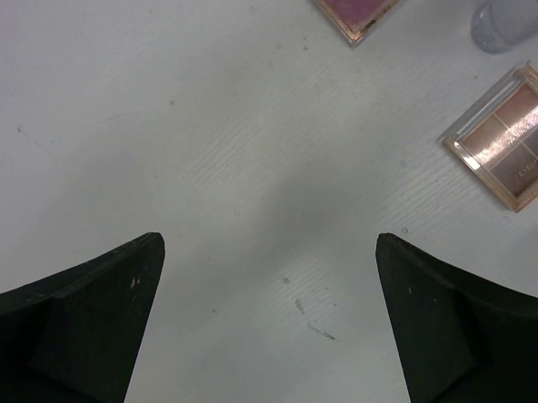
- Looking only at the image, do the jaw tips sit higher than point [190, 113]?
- no
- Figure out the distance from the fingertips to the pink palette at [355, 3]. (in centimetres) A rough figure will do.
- 17 cm
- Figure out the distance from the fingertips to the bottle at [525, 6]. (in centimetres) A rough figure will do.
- 17 cm
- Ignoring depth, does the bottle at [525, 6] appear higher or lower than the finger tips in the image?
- higher
